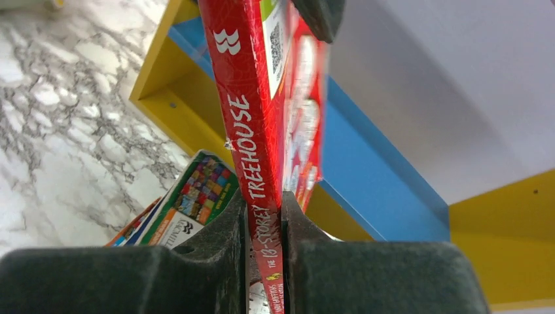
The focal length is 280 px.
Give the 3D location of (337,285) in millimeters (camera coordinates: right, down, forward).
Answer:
(6, 14, 31)

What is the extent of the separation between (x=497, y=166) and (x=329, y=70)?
37.0cm

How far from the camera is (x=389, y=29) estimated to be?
0.478 m

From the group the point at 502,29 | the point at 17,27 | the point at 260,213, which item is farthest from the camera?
the point at 502,29

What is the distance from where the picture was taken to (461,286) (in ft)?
0.104

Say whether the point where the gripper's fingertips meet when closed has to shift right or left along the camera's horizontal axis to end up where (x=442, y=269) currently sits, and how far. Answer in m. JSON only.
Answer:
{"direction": "right", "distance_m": 0.026}

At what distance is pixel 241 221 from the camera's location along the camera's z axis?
9.8cm

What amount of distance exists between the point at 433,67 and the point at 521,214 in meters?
0.264

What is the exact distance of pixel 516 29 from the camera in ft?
1.353

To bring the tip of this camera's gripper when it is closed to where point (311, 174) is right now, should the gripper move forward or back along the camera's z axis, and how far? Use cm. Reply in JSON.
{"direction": "forward", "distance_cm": 9.7}

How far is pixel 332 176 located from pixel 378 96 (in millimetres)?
280

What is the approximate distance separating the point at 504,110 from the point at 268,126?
549mm

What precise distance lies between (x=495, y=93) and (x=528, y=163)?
15.7 centimetres

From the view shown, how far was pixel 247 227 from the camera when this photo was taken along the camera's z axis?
0.092 meters

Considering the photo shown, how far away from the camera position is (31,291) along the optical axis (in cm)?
3.1

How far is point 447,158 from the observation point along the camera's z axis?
56.5cm

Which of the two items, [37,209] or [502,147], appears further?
[502,147]

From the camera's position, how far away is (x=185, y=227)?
0.202 metres

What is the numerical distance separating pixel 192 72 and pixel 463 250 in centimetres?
50.0

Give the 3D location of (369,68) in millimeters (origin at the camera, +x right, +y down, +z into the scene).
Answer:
(167, -168, 525)

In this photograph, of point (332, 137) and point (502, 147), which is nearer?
point (332, 137)

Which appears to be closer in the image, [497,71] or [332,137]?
[332,137]

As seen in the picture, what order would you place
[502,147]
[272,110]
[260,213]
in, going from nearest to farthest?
[272,110] < [260,213] < [502,147]

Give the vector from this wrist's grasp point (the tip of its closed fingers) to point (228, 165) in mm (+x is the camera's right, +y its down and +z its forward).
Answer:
(-37, -13, 92)

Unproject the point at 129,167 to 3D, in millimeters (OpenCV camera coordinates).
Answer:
(-183, 10, 345)

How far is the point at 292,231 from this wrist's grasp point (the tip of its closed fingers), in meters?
0.063

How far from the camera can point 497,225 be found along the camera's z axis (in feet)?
1.358
